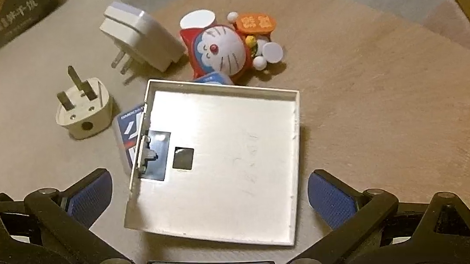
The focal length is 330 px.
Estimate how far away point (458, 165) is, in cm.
15.2
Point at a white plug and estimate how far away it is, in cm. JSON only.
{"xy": [140, 36], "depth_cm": 24.1}
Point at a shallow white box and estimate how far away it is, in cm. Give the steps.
Position in the image: (238, 191)
Edge pixels: (135, 156), (297, 169)
Size in pixels = √((297 - 135)² + (169 - 156)²) = 163 px
Real size ≈ 8.6 cm
Depth = focal length × real size / size in pixels = 330 × 8.6 / 163 = 17.4 cm
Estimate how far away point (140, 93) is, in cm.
26.8
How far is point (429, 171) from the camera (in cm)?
15.7
